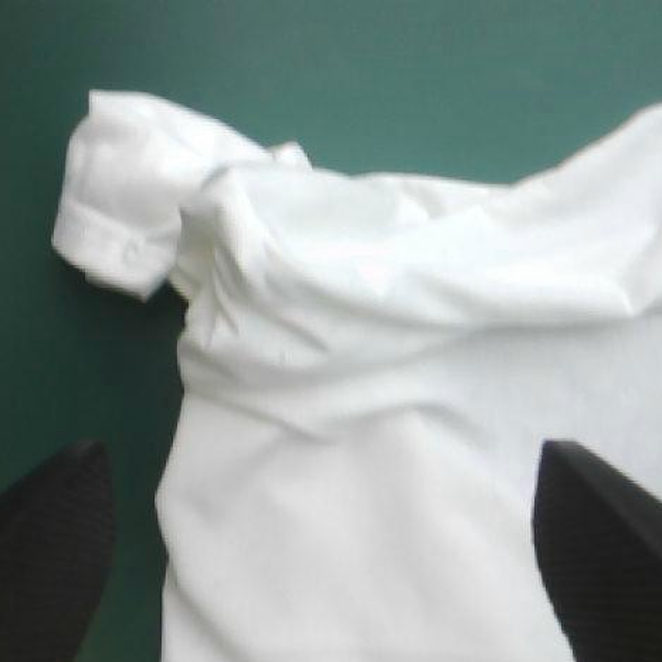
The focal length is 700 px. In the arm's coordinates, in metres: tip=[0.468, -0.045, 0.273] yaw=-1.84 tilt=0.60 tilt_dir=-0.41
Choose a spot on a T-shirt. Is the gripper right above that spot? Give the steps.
T-shirt: pixel (441, 369)
Where the gripper would land: (287, 480)
Error right in the image ≈ 0.071 m
Error up in the image ≈ 0.047 m
Image right, in the arm's axes = (cos(yaw), sin(yaw)) = (cos(-1.84), sin(-1.84)) = (-0.266, -0.964)
Image up, in the arm's axes = (-sin(yaw), cos(yaw)) = (0.964, -0.266)
Move = error right × image right + error up × image up = 0.071 × (-0.266, -0.964) + 0.047 × (0.964, -0.266) = (0.026, -0.081) m
New position = tip + move = (0.468, -0.045) + (0.026, -0.081) = (0.494, -0.126) m
Distance to move = √(0.026² + (-0.081)²) = 0.085 m
Lined up (within 0.02 m)? 0.085 ≥ 0.02, so no
